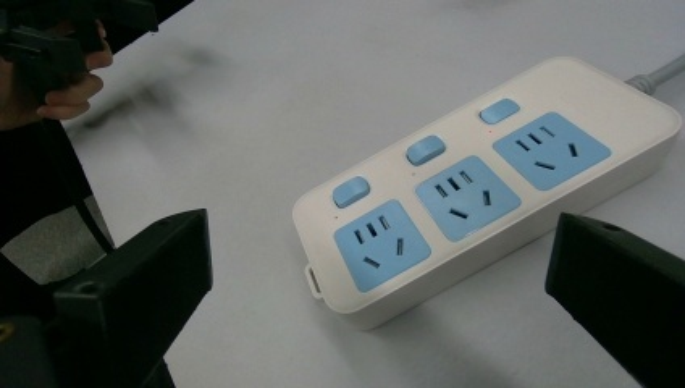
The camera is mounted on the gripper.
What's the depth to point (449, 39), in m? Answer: Along the camera's viewing axis, point (449, 39) is 0.262 metres out.
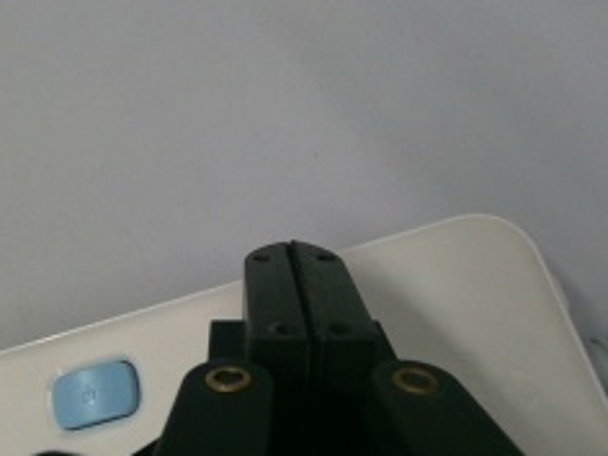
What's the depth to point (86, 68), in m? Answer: Along the camera's viewing axis, point (86, 68) is 0.174 metres out.
